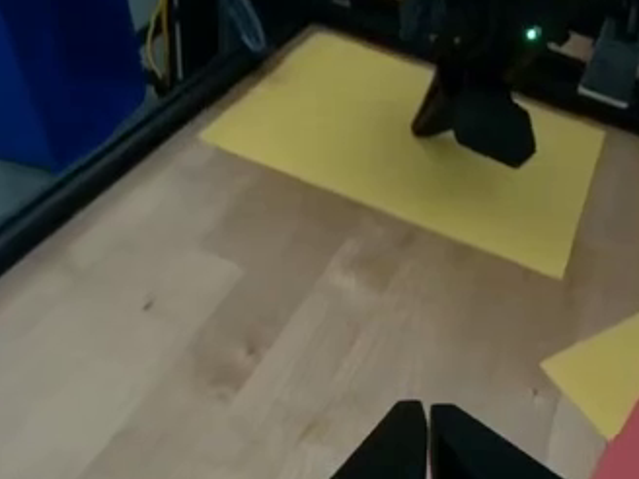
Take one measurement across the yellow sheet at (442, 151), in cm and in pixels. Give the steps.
True size ≈ 30.5 cm
Opposite edges: (260, 81), (581, 205)
Size in the image = √((581 - 260)² + (205 - 81)²) = 344 px
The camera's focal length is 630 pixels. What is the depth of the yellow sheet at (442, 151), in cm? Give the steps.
Distance = focal length × true size / size in the image = 630 × 30.5 / 344 = 55.9 cm
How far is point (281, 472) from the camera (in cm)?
33.4
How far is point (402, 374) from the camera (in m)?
0.387
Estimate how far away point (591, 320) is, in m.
0.440
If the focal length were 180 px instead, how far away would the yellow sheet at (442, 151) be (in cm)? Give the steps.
Distance = focal length × true size / size in the image = 180 × 30.5 / 344 = 16.0 cm
